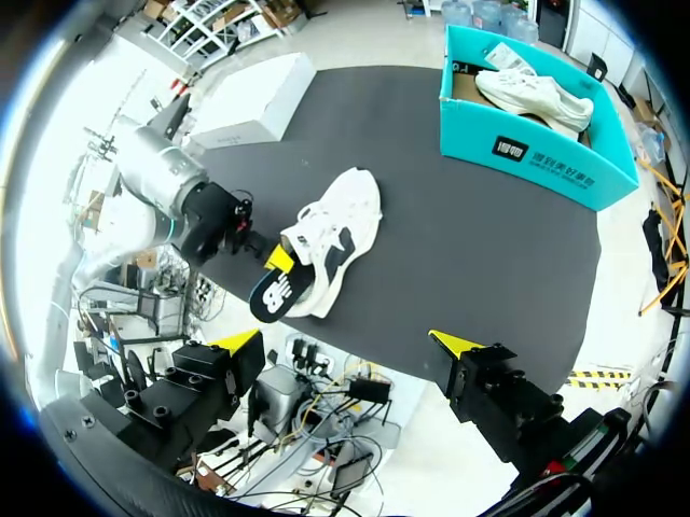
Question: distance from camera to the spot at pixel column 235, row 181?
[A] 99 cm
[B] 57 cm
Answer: B

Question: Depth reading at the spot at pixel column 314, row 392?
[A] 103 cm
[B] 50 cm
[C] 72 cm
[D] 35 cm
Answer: A

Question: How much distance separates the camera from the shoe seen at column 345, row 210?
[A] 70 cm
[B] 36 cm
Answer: B

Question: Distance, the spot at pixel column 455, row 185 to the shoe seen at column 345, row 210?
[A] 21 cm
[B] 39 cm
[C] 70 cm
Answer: A

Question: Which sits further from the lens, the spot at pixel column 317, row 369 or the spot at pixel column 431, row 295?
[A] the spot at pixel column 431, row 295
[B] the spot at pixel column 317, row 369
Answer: B

